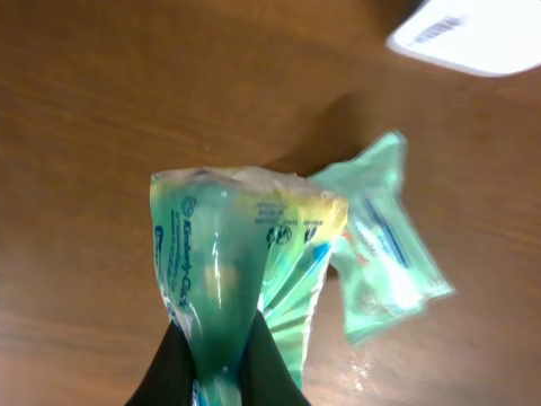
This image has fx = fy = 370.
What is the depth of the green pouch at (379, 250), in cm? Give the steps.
True size ≈ 11.8 cm
Edge pixels: (350, 160), (402, 319)
Size in pixels = √((402 - 350)² + (319 - 160)²) = 167 px
Distance = focal length × true size / size in pixels = 370 × 11.8 / 167 = 26.1 cm
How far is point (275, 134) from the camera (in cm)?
26.2
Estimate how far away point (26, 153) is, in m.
0.258
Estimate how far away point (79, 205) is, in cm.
26.5
